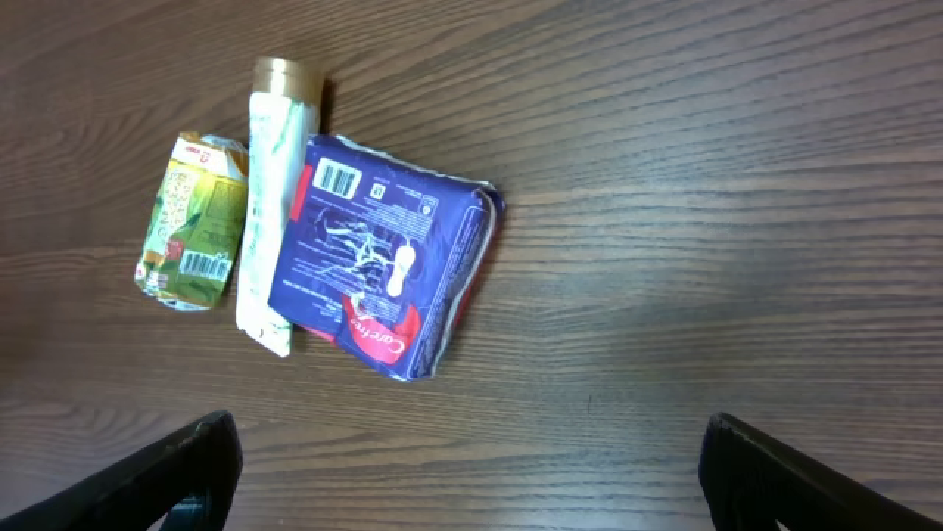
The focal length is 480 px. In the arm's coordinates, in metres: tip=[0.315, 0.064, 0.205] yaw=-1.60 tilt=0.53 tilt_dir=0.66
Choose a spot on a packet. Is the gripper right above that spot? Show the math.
Packet: at (198, 216)
Where the gripper would land: (590, 311)
Gap right in the image ≈ -0.288 m
Gap up in the image ≈ 0.063 m
Image right, in the arm's axes = (cos(yaw), sin(yaw)) = (cos(-1.60), sin(-1.60)) = (-0.029, -1.000)
Image up, in the arm's axes = (-sin(yaw), cos(yaw)) = (1.000, -0.029)
Move = gap right · image right + gap up · image up = -0.288 · (-0.029, -1.000) + 0.063 · (1.000, -0.029) = (0.071, 0.286) m
Goal = tip + move = (0.315, 0.064) + (0.071, 0.286) = (0.386, 0.350) m
Length of the move = √(0.071² + 0.286²) = 0.295 m
Lined up (within 0.02 m)? 0.295 ≥ 0.02, so no
